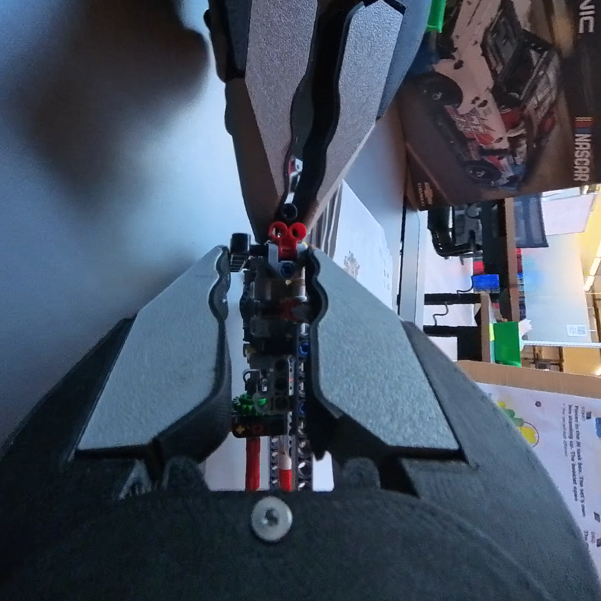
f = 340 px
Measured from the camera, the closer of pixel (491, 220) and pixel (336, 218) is pixel (336, 218).
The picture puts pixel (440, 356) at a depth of 0.088 m.
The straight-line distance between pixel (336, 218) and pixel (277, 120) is 0.211 m.
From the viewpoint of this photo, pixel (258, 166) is 0.130 m away.
